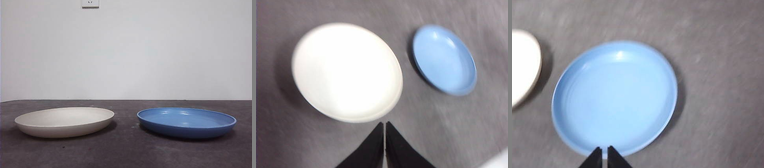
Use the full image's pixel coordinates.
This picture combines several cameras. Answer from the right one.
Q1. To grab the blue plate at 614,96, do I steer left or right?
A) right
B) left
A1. A

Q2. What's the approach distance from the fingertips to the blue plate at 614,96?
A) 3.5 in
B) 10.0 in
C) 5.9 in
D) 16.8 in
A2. B

